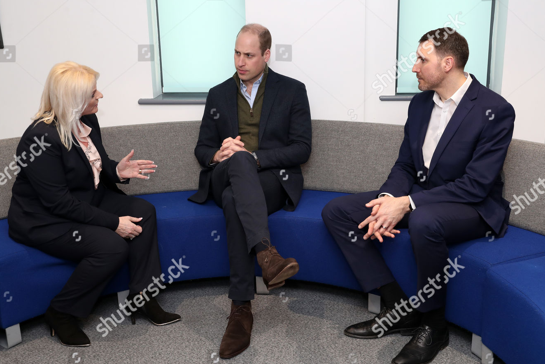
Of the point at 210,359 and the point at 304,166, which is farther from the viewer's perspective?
the point at 304,166

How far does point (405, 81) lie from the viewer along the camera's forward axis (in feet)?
11.1

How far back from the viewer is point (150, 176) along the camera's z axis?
3.18 metres

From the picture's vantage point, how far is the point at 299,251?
2706mm

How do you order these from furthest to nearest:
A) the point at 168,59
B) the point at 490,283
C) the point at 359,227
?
the point at 168,59 → the point at 359,227 → the point at 490,283

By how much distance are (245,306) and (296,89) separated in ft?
4.25

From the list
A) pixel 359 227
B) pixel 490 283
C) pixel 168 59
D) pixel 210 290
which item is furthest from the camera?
pixel 168 59

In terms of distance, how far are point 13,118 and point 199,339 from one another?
2.15 m

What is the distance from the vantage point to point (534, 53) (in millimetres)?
3052

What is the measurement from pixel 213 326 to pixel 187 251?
46 centimetres

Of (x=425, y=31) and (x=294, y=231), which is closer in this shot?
(x=294, y=231)

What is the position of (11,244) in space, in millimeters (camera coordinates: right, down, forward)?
(-1217, 291, 2406)

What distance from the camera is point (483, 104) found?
2.31 meters

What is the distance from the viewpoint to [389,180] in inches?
102

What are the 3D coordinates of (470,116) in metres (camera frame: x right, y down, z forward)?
(0.91, -0.30, 2.33)

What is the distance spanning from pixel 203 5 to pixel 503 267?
256cm

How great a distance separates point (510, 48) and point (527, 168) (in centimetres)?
107

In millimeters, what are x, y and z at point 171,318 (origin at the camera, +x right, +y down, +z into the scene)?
(-504, 682, 2566)

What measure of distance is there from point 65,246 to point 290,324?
3.71ft

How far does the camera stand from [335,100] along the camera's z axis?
3296mm

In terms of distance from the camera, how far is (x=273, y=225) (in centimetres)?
271

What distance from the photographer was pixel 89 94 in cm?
236

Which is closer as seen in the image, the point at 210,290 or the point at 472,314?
the point at 472,314
